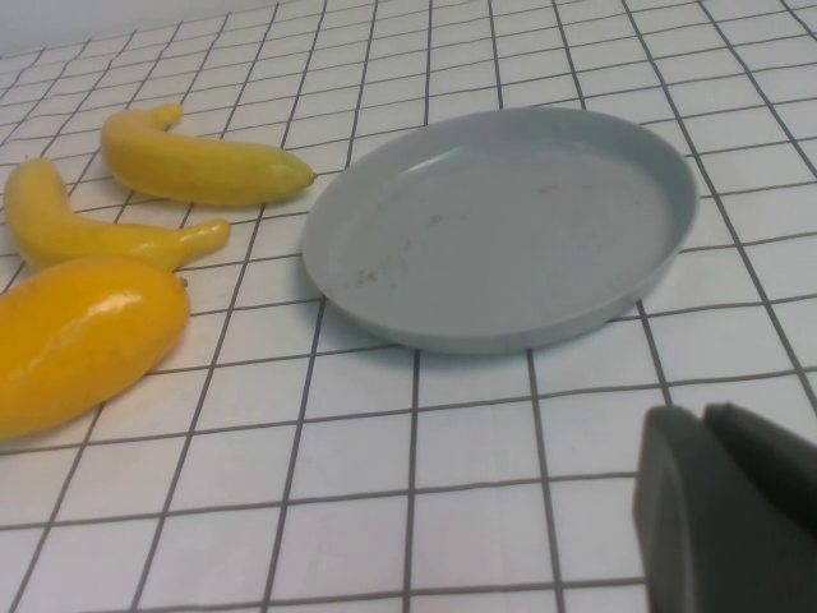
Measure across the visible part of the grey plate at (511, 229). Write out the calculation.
True size ≈ 18.4 cm
Edges: (305, 268), (697, 194)
Size in the image = √((697 − 305)² + (268 − 194)²) = 399 px
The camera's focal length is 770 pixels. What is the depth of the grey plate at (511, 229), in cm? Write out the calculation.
Depth = focal length × true size / size in the image = 770 × 18.4 / 399 = 35.5 cm
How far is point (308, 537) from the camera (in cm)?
28.0
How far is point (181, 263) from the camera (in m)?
0.424
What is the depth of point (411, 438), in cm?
30.4
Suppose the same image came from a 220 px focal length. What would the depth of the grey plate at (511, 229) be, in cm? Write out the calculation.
Depth = focal length × true size / size in the image = 220 × 18.4 / 399 = 10.1 cm
